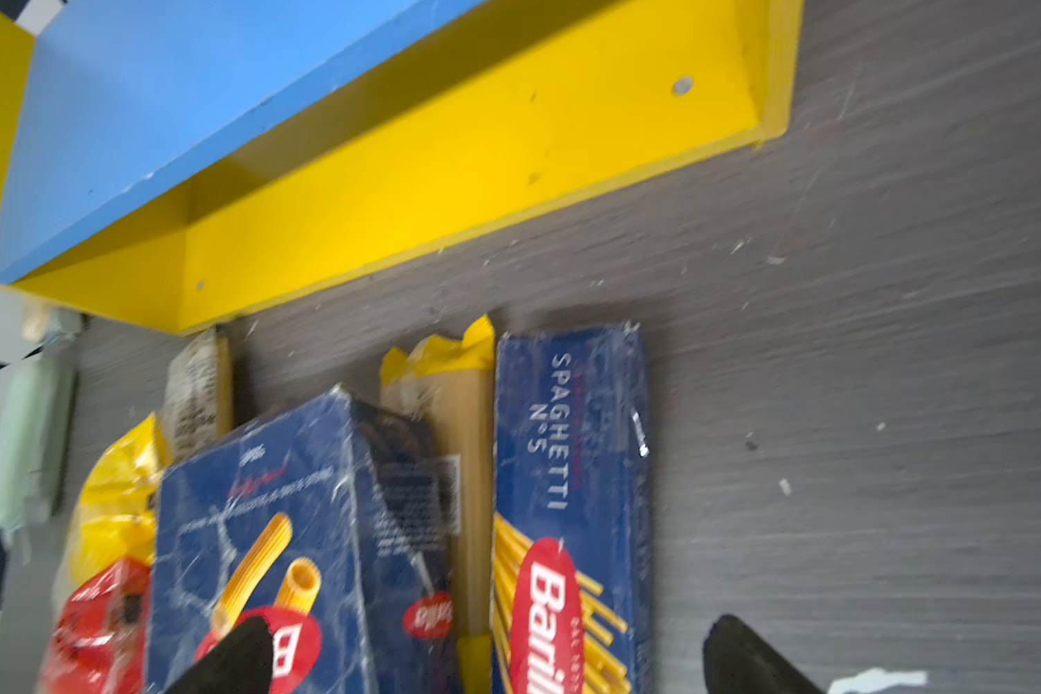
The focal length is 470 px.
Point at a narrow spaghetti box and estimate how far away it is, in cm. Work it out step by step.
Location: (571, 620)
Edges: (495, 554), (649, 553)
Apparent size = sqrt((649 - 495)**2 + (554 - 553)**2) = 154 px
Actual size ~ 7.0 cm
Depth = focal length * actual size / apparent size = 470 * 7.0 / 154 = 21.4 cm
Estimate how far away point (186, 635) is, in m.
0.23
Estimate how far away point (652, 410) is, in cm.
23.7
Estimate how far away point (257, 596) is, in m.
0.21
